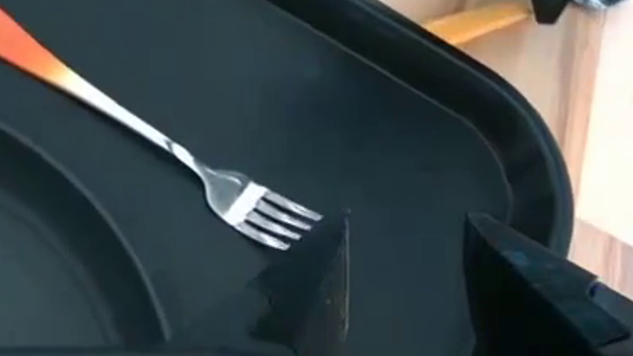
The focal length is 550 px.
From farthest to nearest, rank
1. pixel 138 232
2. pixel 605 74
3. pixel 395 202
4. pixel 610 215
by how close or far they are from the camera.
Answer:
pixel 605 74 > pixel 610 215 > pixel 395 202 > pixel 138 232

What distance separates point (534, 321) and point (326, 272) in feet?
0.10

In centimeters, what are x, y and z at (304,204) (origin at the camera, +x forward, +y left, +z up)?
(23.4, 0.4, -1.1)

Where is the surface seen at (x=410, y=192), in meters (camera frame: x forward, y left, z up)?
(0.250, -0.044, -0.006)

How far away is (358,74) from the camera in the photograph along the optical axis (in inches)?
10.53

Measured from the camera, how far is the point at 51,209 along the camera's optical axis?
0.19 m

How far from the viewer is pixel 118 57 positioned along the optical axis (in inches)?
9.35

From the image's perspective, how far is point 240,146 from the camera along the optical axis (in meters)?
0.24

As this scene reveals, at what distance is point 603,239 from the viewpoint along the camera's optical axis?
26.9cm

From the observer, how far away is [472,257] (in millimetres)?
99

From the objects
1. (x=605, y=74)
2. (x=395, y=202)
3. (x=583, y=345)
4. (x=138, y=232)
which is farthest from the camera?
(x=605, y=74)

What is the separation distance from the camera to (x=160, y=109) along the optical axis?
0.766 ft

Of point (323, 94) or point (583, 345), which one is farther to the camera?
point (323, 94)

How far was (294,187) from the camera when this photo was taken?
23.6cm

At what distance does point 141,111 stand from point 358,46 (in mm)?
108

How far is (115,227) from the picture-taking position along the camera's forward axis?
0.606 feet

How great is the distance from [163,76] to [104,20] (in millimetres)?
37

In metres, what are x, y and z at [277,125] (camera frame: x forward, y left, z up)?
(0.245, 0.017, 0.024)

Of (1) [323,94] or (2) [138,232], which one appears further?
(1) [323,94]

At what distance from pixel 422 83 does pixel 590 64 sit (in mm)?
128

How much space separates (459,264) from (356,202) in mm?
54

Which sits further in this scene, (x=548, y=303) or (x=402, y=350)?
(x=402, y=350)

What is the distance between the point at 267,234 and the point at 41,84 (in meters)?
0.11
